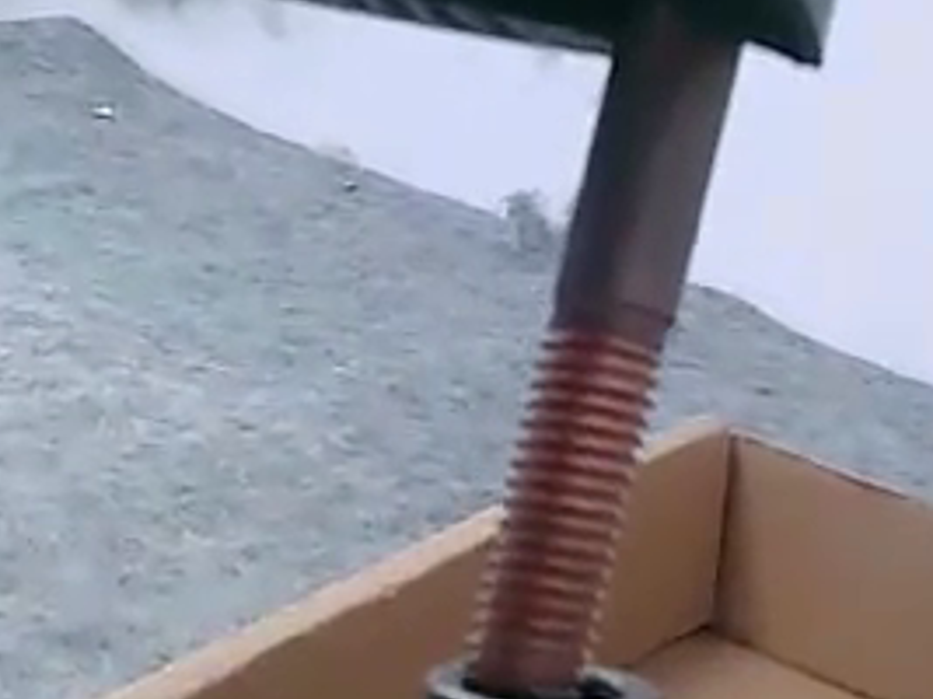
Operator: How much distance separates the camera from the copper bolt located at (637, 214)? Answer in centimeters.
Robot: 11.0 centimeters
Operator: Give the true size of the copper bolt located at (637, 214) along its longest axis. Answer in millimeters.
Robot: 49 millimeters
